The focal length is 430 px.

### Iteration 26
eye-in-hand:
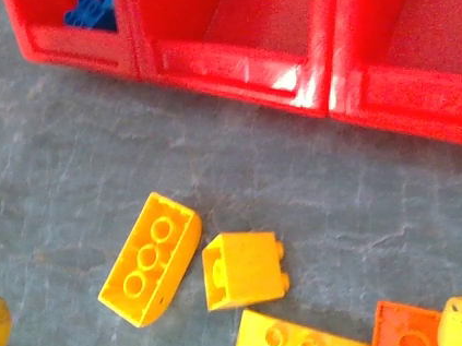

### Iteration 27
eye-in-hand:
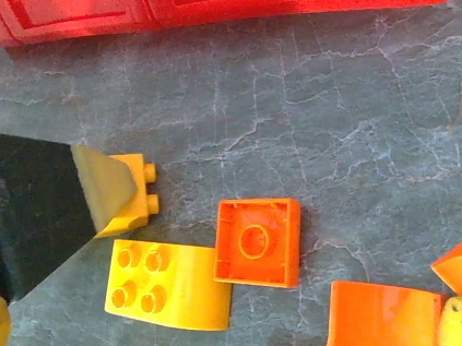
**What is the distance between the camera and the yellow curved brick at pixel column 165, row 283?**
6.7 inches

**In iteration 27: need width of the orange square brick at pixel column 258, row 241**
1.3 inches

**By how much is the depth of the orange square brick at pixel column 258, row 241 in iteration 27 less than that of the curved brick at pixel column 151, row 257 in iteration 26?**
2.8 inches

